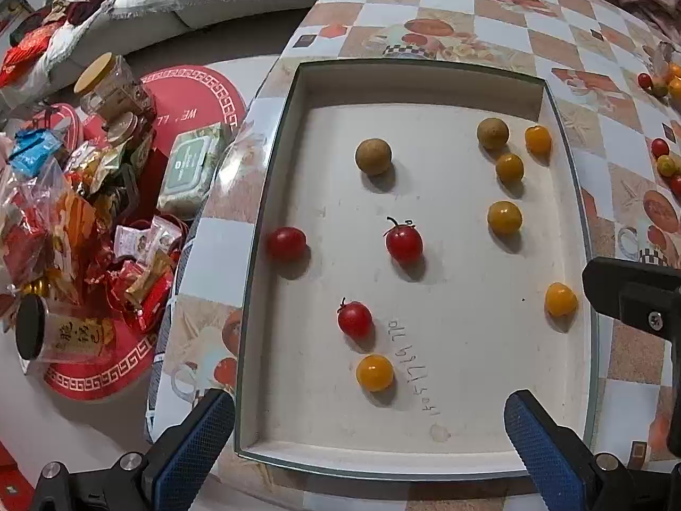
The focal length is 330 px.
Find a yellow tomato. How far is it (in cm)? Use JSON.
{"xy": [375, 374], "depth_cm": 18.2}
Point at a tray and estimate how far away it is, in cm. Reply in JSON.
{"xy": [476, 328], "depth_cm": 19.9}
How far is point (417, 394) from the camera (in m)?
0.194
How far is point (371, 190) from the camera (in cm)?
22.3
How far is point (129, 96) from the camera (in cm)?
43.9
